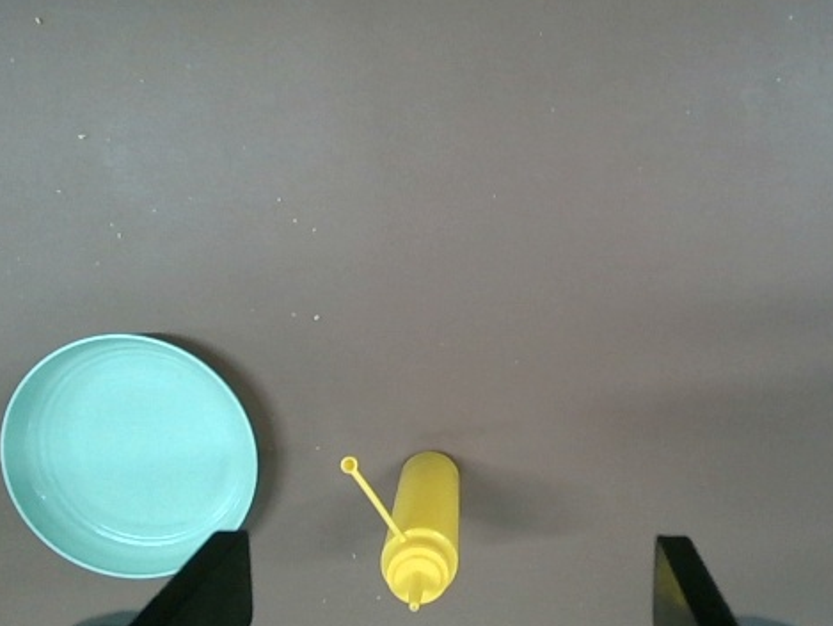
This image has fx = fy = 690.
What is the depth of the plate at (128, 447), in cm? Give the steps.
Physical size ≈ 19.6 cm
Opposite edges: (28, 522), (226, 384)
Size in the image = √((226 - 28)² + (522 - 384)²) = 241 px
Distance from the camera = focal length · physical size / size in the image = 690 · 19.6 / 241 = 56.1 cm
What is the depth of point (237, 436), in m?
0.54
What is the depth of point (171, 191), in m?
0.53
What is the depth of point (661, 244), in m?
0.54
